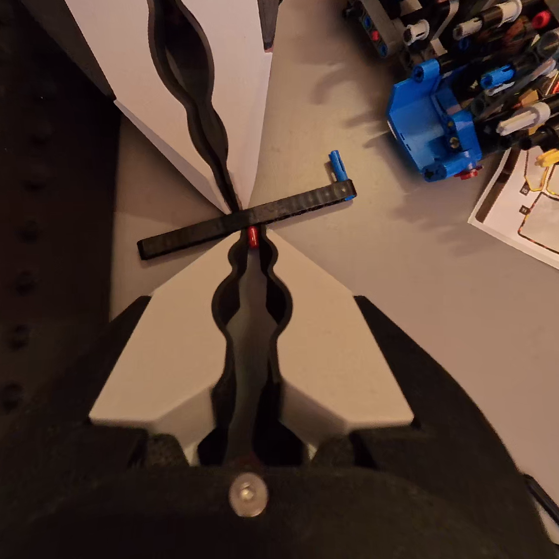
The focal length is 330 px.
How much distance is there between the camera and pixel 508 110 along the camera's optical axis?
152 millimetres

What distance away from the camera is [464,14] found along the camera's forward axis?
0.14 meters

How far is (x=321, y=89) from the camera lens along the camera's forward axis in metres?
0.17

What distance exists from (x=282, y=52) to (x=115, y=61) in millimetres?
99

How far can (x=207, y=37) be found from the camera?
107 mm

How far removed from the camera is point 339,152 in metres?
0.17

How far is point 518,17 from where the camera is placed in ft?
0.43

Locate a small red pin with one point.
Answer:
[252, 237]

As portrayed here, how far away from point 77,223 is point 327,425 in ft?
0.42

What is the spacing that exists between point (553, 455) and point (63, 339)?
199mm

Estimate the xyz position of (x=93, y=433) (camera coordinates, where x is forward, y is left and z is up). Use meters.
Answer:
(0.060, 0.035, -0.028)

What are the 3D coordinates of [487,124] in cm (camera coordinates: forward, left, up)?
(14.5, -8.6, 6.6)

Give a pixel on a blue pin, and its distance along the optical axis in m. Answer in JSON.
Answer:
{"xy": [339, 166], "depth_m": 0.157}

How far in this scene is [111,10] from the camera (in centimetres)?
9.9

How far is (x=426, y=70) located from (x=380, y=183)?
0.158 ft

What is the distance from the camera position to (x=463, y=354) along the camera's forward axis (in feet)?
0.50
